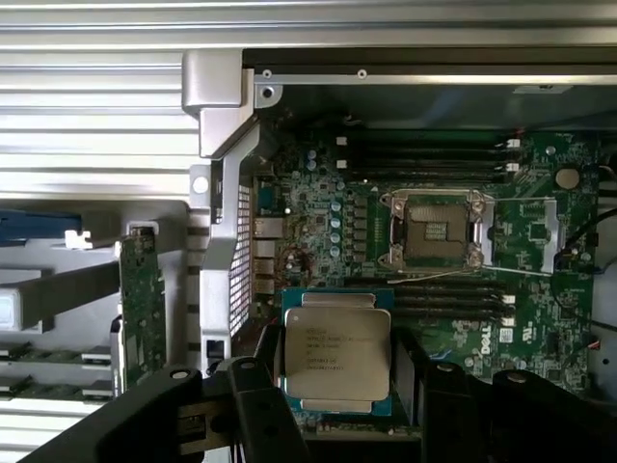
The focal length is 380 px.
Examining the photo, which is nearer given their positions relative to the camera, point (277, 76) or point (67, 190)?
point (277, 76)

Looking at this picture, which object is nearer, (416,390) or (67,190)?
(416,390)

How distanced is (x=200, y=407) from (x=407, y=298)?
28.2 cm

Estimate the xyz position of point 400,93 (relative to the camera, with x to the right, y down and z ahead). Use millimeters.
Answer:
(54, -83, 220)

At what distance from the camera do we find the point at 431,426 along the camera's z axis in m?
0.075

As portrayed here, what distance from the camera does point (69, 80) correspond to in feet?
1.251

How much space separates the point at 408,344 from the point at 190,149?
31.6cm

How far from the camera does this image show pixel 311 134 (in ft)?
1.150

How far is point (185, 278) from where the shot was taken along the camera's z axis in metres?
0.384

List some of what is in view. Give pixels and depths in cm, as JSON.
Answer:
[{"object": "cpu", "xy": [337, 353], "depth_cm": 13.8}, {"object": "socket", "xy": [434, 229], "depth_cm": 34.2}]

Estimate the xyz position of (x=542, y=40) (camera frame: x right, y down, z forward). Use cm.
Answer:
(22.0, -18.4, 35.3)

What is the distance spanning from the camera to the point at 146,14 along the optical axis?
37.5cm

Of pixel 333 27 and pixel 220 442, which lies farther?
pixel 333 27

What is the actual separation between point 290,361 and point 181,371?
4.8cm

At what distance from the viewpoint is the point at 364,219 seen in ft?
1.136

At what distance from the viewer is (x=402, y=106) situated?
0.265 metres

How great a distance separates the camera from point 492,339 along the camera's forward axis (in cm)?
34.8

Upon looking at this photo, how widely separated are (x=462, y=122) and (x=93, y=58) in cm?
36.1
